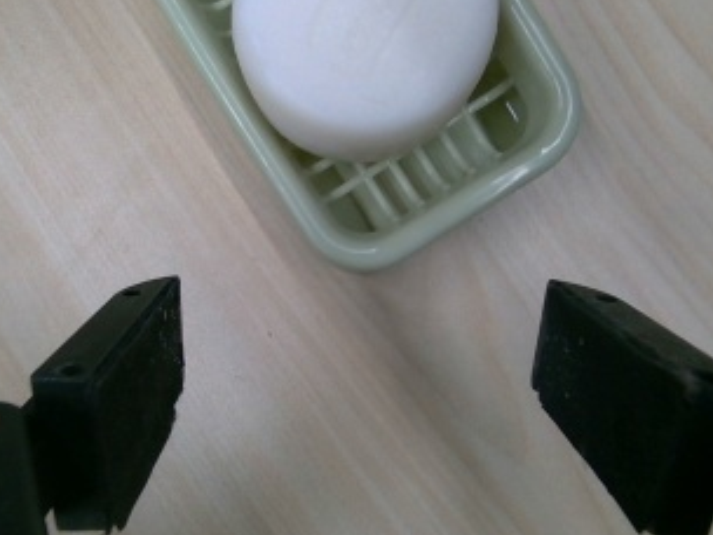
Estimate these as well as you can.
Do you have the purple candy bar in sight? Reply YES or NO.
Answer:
NO
Tell me the distance between the pale green slotted soap dish at [470, 188] and the point at [195, 50]. (Unit: mm) A rough figure will do.
Answer:
84 mm
Can you tell how far the round white soap bar at [364, 59] is from the camera? (Unit: mm) A rough figure will do.
Answer:
120 mm
